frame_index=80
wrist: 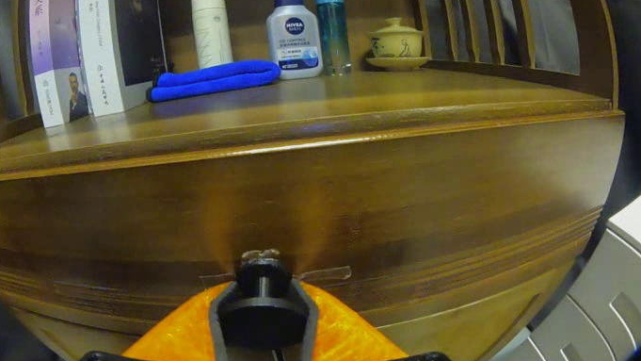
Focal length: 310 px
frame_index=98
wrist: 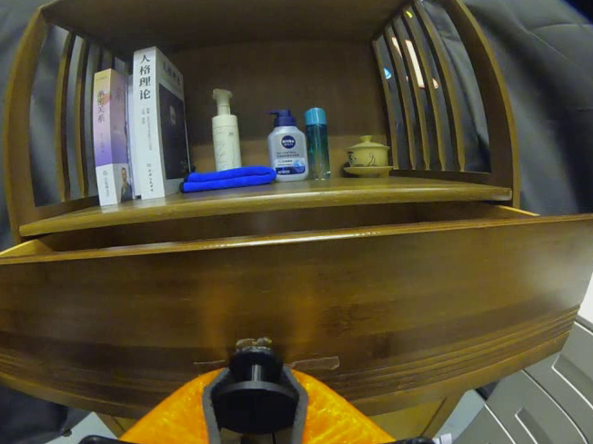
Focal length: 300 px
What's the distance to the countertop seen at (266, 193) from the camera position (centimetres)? About 27.2 cm.
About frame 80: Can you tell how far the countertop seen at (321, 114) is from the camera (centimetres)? About 13.8 cm.
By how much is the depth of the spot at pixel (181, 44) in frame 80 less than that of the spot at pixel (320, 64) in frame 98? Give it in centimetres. 16.7 cm.
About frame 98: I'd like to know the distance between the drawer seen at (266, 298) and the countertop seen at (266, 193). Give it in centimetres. About 15.5 cm.
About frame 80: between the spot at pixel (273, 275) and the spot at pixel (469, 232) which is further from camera The spot at pixel (469, 232).
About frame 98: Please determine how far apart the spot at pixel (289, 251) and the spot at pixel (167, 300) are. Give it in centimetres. About 6.5 cm.
